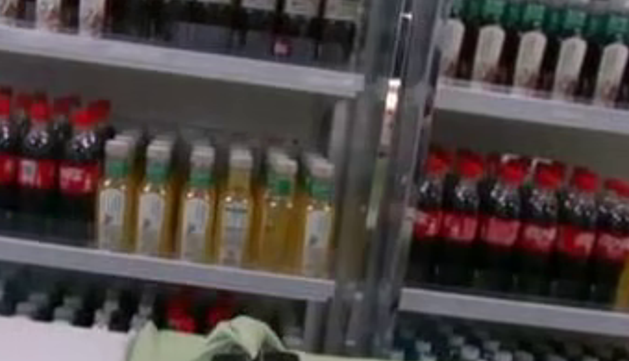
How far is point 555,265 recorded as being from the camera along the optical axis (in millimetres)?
1174

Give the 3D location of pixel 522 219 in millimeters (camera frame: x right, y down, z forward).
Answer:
(364, 71, 1157)

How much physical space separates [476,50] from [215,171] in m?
0.51

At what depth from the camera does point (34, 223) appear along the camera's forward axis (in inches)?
39.54

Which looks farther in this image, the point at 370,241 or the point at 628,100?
the point at 628,100

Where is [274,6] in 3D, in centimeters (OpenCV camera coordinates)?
(-7.3, -30.0, 107.7)

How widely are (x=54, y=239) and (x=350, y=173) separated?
0.53 meters

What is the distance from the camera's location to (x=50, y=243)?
98.6cm

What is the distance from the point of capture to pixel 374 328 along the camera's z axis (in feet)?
3.24

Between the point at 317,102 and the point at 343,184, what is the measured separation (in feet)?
1.24

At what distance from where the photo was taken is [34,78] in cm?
129.0

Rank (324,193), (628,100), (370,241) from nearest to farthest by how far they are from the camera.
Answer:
1. (370,241)
2. (324,193)
3. (628,100)

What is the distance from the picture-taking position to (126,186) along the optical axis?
102.3 cm

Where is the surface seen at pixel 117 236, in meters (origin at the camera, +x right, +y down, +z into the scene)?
(-0.343, 0.096, 1.023)

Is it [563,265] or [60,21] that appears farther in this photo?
[563,265]

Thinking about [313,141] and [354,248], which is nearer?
[354,248]

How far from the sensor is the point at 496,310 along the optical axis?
112.5 centimetres

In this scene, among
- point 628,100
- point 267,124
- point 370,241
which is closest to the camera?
point 370,241

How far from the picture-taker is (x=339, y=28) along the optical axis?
3.620ft

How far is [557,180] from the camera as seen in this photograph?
1169mm

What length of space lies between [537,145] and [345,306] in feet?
2.28

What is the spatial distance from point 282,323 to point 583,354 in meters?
0.65

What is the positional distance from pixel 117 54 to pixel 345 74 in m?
0.38
